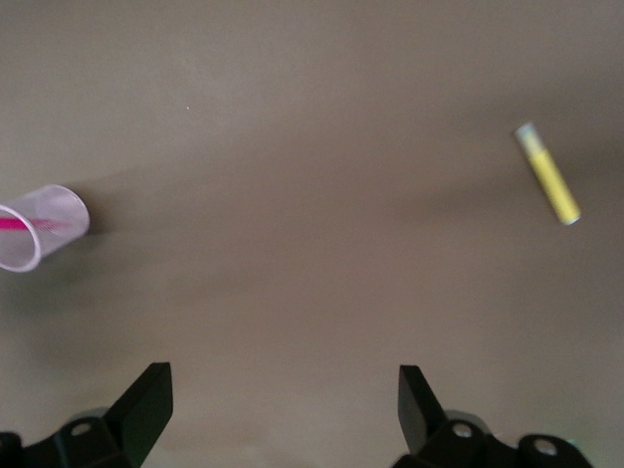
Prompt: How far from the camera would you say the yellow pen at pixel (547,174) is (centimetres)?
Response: That's 43.6 cm.

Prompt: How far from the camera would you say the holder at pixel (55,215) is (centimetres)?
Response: That's 49.4 cm.

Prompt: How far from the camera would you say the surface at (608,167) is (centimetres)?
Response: That's 43.2 cm.

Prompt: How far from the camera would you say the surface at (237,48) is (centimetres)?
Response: That's 44.5 cm.

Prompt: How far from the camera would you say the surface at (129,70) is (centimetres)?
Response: That's 47.4 cm.

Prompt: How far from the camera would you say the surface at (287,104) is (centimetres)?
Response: That's 46.1 cm.

